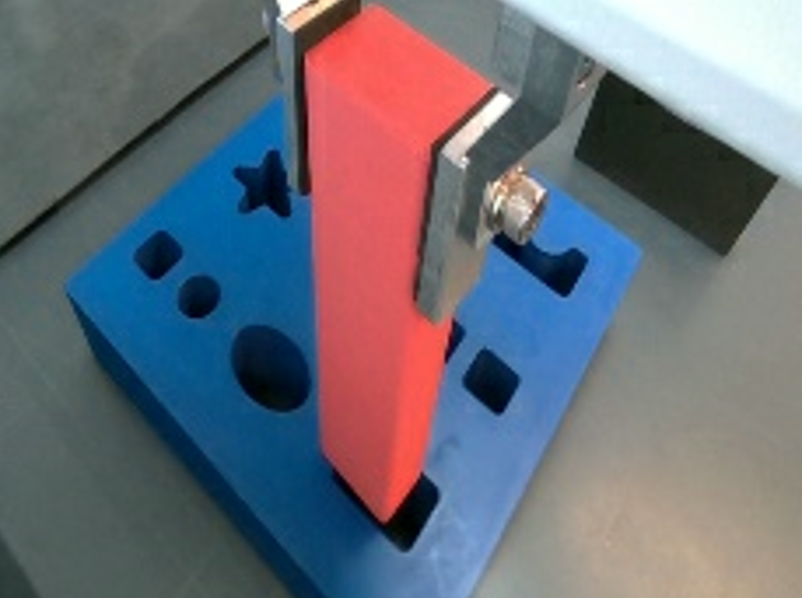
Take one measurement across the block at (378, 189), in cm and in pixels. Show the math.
Real size ≈ 13.6 cm
Opposite edges: (333, 461), (406, 27)
Size in pixels = √((406 − 333)² + (461 − 27)²) = 440 px
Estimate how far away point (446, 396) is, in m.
0.262
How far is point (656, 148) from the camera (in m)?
0.377
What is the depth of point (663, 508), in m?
0.294
